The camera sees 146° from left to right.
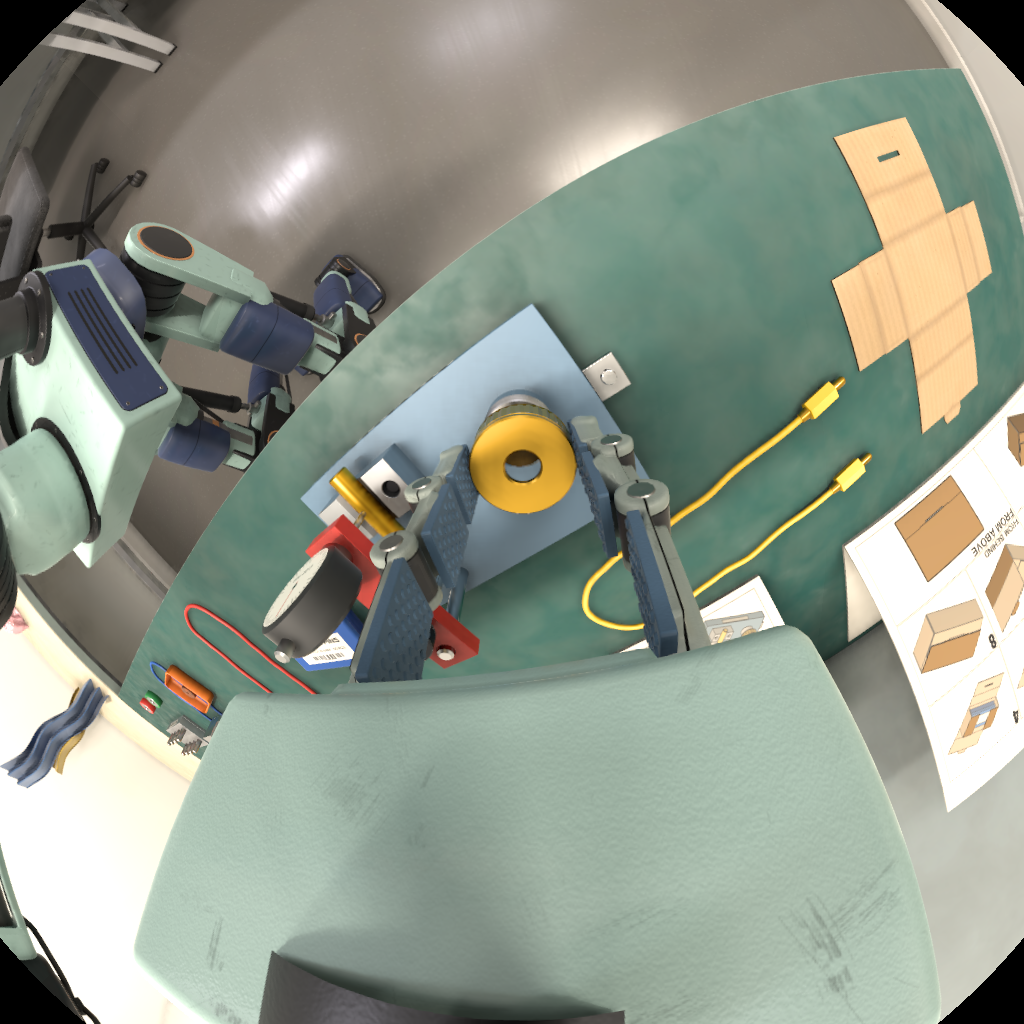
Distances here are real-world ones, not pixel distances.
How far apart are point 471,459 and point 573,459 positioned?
0.146 ft

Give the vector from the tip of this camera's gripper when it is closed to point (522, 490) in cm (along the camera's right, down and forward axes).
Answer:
(0.0, 0.6, 1.2)

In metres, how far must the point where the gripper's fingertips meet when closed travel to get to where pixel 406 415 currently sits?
0.095

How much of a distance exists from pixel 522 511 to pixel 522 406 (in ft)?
0.159

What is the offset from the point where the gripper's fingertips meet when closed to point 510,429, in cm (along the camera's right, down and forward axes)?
(-0.5, -1.9, -0.3)

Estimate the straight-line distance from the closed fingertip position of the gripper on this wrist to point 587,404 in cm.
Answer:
7.7

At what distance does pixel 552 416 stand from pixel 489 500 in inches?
1.89

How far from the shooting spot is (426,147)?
68.3 cm

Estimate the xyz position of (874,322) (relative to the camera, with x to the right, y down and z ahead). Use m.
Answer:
(0.268, -0.140, 0.186)

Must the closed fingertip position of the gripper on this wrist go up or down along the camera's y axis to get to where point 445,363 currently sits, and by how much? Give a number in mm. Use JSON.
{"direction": "up", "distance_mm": 74}

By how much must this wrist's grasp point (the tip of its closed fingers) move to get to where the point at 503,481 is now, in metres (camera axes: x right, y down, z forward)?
(-0.008, 0.002, 0.010)

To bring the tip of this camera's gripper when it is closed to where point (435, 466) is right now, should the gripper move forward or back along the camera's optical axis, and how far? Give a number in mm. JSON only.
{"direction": "forward", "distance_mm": 72}

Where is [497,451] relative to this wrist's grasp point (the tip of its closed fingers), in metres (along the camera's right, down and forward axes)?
(-0.011, -0.010, 0.003)

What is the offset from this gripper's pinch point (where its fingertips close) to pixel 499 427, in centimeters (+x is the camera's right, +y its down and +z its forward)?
(-1.0, -1.9, -0.3)

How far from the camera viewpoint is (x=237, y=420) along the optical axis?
1.069 m

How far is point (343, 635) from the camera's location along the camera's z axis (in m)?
0.330

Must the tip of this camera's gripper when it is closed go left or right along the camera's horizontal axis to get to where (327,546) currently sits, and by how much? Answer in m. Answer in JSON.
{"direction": "left", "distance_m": 0.089}

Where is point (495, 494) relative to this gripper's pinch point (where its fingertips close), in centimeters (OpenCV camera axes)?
(-1.2, 0.8, 1.4)

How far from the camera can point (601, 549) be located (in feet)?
0.976

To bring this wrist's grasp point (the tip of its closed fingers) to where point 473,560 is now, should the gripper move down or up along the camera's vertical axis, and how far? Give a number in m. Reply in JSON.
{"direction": "down", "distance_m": 0.050}
